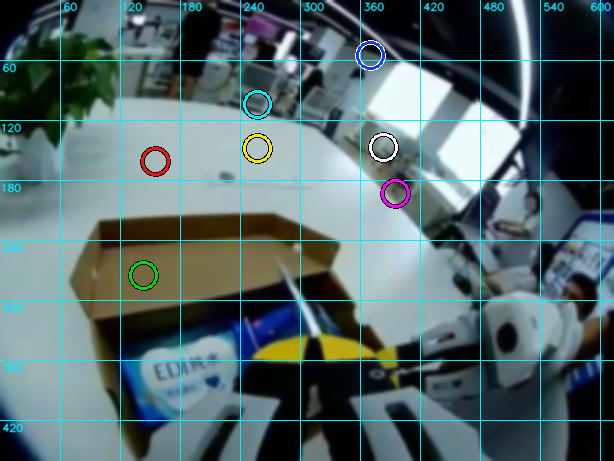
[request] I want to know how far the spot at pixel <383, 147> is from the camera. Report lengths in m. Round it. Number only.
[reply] 4.7
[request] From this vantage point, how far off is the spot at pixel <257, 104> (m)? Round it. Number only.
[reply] 2.4
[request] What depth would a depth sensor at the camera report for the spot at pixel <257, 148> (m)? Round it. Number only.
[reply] 0.7
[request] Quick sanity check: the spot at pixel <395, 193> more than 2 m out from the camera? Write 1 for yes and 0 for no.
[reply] 1
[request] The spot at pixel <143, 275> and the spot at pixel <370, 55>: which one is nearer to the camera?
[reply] spot at pixel <143, 275>
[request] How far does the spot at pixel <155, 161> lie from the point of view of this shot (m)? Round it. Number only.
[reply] 0.4
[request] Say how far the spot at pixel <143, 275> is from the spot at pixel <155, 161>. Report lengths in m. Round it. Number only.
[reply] 0.3
